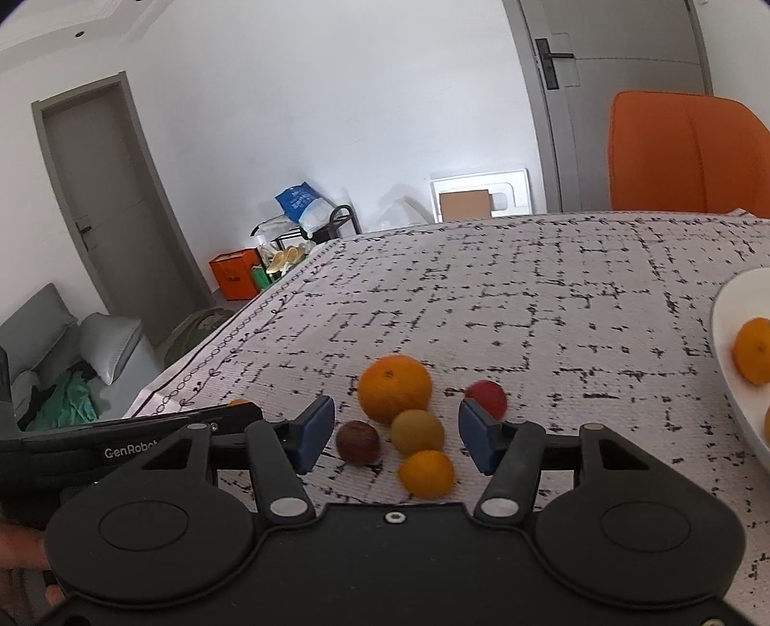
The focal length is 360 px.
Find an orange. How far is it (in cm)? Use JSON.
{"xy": [394, 385], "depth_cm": 19.2}
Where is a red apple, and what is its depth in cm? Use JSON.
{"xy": [485, 392], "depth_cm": 18.2}
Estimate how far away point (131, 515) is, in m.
0.044
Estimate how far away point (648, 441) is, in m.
0.141
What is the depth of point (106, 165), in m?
1.666
